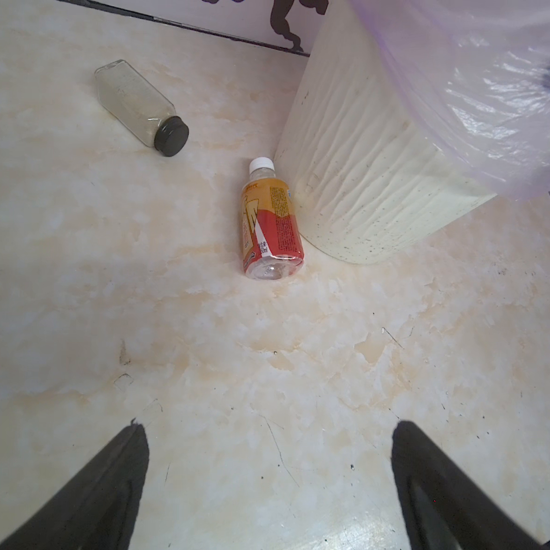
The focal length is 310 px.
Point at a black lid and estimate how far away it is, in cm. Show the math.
Location: (170, 138)
Edges: (159, 151), (183, 122)
Size in pixels = √((183 - 159)² + (151 - 122)²) = 38 px
Physical size ≈ 4.0 cm
Depth = focal length × physical size / size in pixels = 310 × 4.0 / 38 = 32.6 cm
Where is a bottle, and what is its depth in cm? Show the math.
Location: (130, 97)
Edges: (124, 125), (156, 89)
Size in pixels = √((156 - 124)² + (125 - 89)²) = 48 px
Physical size ≈ 5.2 cm
Depth = focal length × physical size / size in pixels = 310 × 5.2 / 48 = 33.6 cm
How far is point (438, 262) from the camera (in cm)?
44.2
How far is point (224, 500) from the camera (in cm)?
25.4
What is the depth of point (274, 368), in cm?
30.9
